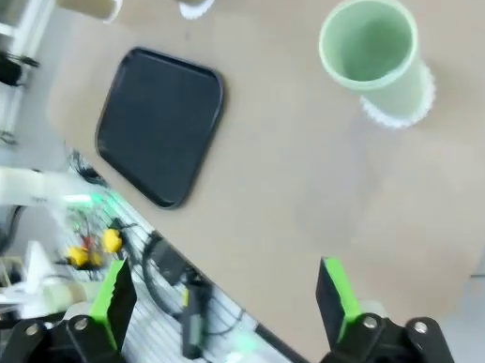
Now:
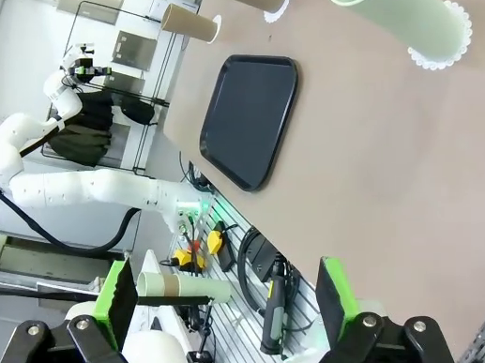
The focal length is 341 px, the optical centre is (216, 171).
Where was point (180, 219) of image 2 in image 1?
[71, 214]
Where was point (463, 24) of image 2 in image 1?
[427, 87]
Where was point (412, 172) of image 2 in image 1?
[356, 222]
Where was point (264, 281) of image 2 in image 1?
[174, 285]
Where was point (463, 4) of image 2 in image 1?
[430, 65]
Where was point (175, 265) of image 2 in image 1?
[71, 264]
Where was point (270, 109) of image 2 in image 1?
[187, 121]
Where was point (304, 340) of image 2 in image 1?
[224, 343]
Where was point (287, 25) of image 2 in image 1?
[211, 27]
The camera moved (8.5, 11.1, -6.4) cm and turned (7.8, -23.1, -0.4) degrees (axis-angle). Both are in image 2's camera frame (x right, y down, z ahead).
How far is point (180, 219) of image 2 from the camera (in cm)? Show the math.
In image 1: (71, 214)
Lens distortion: too large to triangulate
Depth ≈ 113.4 cm
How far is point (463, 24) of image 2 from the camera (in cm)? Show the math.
In image 1: (427, 87)
Lens distortion: too large to triangulate
Depth ≈ 29.2 cm
